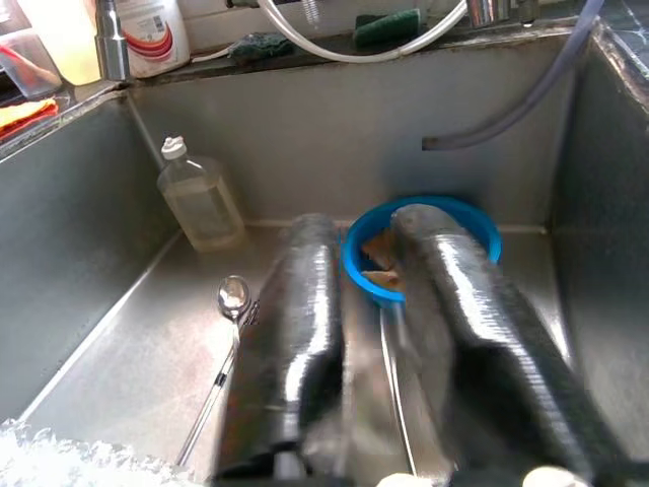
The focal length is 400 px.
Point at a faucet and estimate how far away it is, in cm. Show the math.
Location: (109, 40)
Opposite edges: (95, 42), (125, 38)
Size in pixels = sqrt((125 - 95)**2 + (42 - 38)**2) = 30 px
True size ~ 2.3 cm
Depth = focal length * true size / size in pixels = 400 * 2.3 / 30 = 30.7 cm
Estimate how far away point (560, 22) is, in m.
0.345
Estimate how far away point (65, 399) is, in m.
0.436
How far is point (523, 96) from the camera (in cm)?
38.4
